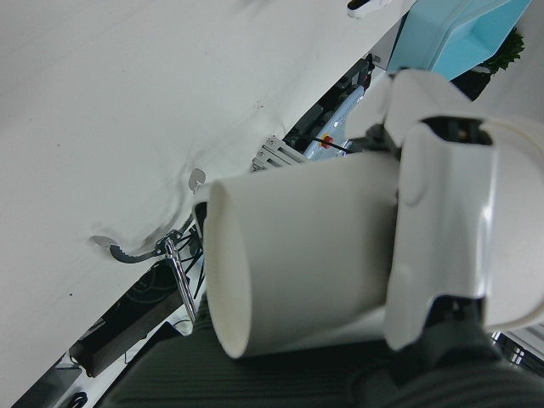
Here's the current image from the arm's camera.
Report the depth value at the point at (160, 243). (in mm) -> Around 568 millimetres.
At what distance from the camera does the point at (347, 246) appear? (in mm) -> Around 87 millimetres.
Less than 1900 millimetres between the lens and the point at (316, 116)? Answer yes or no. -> Yes.
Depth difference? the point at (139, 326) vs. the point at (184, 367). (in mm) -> Around 639 millimetres.
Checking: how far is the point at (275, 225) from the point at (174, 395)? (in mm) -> Around 41 millimetres.
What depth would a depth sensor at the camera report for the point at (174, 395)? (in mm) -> Around 82 millimetres.
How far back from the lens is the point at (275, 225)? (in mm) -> Around 87 millimetres.
